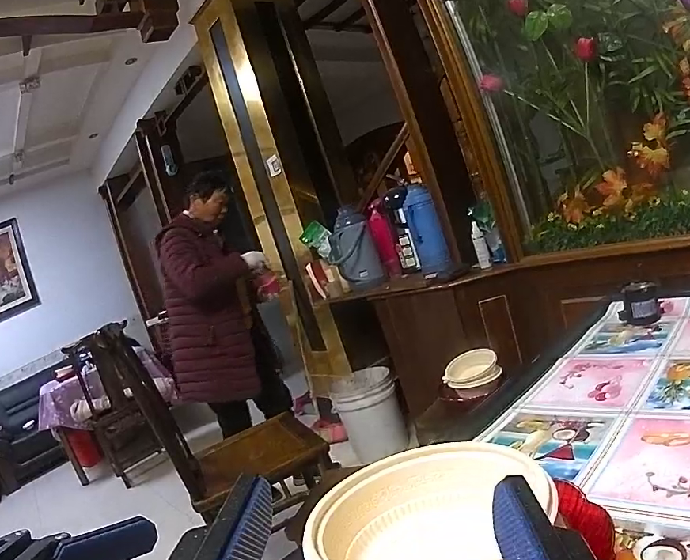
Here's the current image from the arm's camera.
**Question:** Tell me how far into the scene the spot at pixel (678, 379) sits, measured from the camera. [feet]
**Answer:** 1.5 feet

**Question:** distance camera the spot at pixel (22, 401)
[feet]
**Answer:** 12.3 feet

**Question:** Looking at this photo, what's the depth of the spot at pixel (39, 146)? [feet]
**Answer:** 13.0 feet

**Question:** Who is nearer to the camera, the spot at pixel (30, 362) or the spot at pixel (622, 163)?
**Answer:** the spot at pixel (622, 163)

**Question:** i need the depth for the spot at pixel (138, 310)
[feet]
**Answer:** 16.5 feet

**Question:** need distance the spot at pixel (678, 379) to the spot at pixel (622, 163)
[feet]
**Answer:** 3.6 feet

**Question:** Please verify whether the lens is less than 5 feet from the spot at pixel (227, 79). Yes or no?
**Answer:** no

